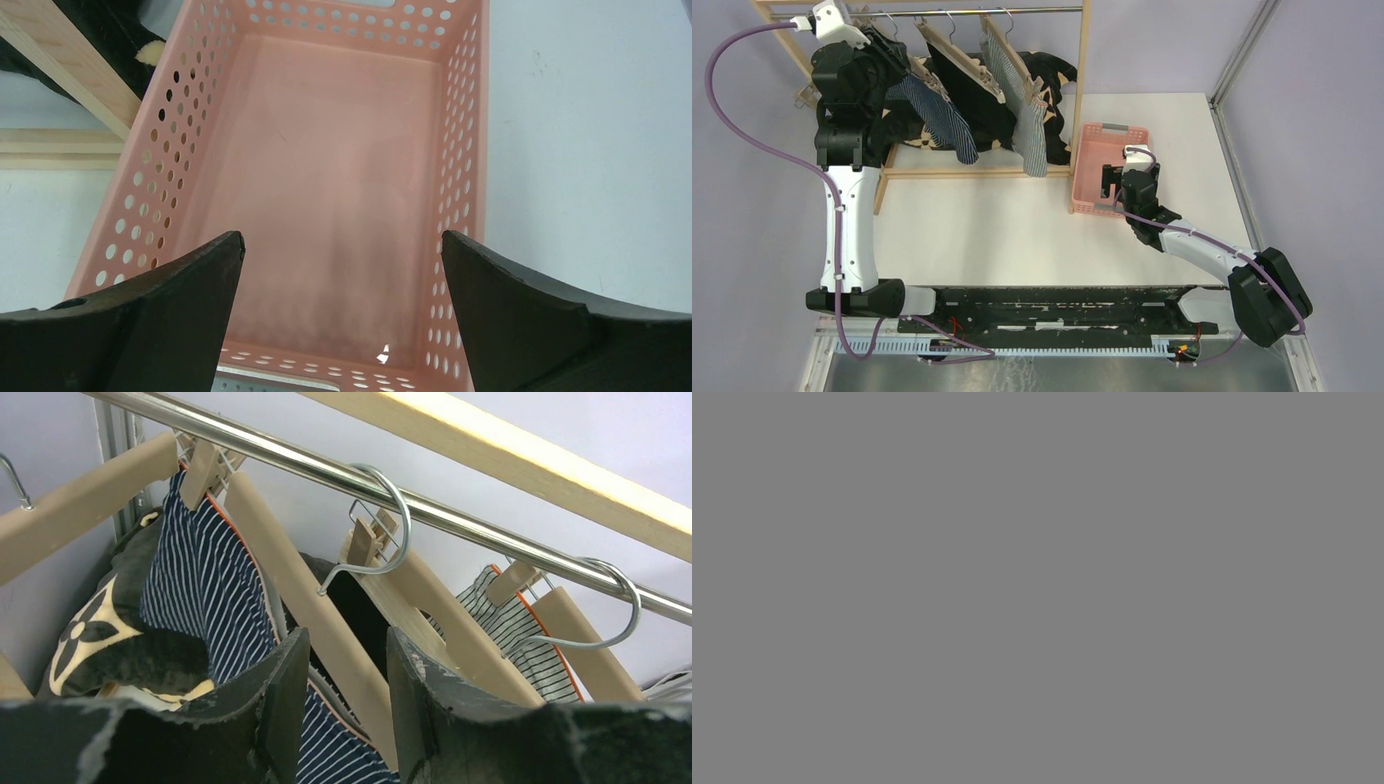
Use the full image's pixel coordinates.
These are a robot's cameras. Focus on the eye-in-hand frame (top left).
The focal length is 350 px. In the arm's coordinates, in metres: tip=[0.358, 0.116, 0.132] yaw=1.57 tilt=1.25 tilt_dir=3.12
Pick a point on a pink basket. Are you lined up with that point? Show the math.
Pink basket: at (465, 163)
Going straight down, the gripper lands at: (336, 277)
Offset right in the picture ≈ 0.082 m
Offset up in the picture ≈ 0.063 m
Picture right, in the arm's axes = (cos(yaw), sin(yaw)) = (cos(1.57), sin(1.57)) = (0.001, 1.000)
Picture up, in the arm's axes = (-sin(yaw), cos(yaw)) = (-1.000, 0.001)
Move = offset right × picture right + offset up × picture up = 0.082 × (0.001, 1.000) + 0.063 × (-1.000, 0.001) = (-0.063, 0.082) m
Goal = tip + move = (0.358, 0.116) + (-0.063, 0.082) = (0.295, 0.198) m
Length of the move = √((-0.063)² + 0.082²) = 0.103 m
Lined up (within 0.02 m)? 0.103 ≥ 0.02, so no
